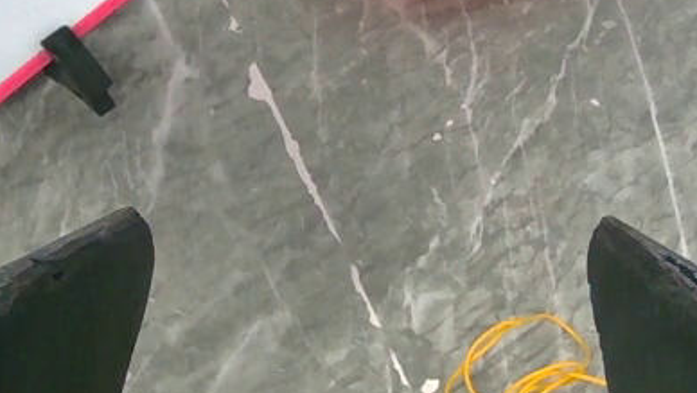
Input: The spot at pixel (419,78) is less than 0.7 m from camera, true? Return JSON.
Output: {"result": true}
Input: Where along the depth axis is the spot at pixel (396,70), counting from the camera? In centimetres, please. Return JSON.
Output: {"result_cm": 39.9}
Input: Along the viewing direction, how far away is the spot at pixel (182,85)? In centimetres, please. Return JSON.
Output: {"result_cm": 37.8}
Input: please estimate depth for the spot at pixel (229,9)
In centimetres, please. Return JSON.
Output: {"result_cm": 39.7}
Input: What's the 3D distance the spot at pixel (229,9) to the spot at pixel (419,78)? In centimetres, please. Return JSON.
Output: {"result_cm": 10.4}
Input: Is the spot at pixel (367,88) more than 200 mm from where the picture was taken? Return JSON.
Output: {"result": true}
